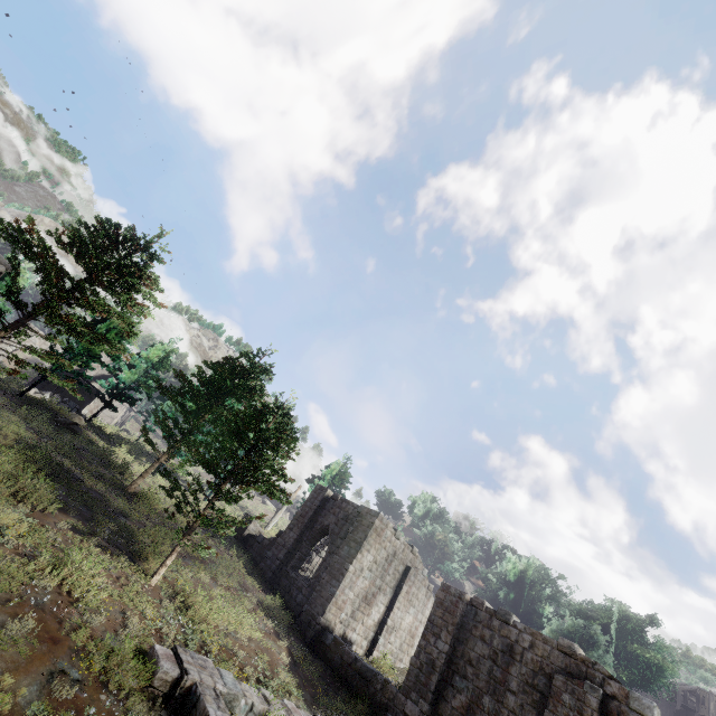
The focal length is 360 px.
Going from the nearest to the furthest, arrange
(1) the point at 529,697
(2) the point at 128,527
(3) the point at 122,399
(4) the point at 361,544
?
1. (1) the point at 529,697
2. (2) the point at 128,527
3. (4) the point at 361,544
4. (3) the point at 122,399

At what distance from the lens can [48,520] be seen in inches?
456

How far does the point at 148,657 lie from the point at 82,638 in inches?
65.8

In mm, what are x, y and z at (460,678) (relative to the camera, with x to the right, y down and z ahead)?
(3903, 12220, 13648)

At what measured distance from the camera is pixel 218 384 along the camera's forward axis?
2183cm

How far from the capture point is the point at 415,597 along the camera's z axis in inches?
914

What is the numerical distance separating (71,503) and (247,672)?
353 inches

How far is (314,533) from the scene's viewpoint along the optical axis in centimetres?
2198

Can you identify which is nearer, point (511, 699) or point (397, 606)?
point (511, 699)

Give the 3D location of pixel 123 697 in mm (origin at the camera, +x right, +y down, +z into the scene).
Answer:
(-4754, 6887, 7262)

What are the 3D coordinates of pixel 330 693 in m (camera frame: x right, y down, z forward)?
(-1.04, 12.77, 13.65)

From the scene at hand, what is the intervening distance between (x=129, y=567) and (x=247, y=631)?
5.03 meters

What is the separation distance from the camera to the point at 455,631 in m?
14.7

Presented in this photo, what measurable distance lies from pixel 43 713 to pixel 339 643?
44.8 ft

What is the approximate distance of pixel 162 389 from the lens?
21.3 metres

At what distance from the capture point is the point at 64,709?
246 inches

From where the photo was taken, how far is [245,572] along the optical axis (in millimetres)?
19453

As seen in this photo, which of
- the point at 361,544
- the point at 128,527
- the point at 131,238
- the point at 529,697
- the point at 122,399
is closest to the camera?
the point at 529,697

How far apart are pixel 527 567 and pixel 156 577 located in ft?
169

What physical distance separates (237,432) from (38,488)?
671 centimetres

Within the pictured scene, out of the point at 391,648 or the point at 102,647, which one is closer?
the point at 102,647

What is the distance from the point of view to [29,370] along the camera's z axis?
53.3m

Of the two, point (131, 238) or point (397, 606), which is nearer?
point (131, 238)
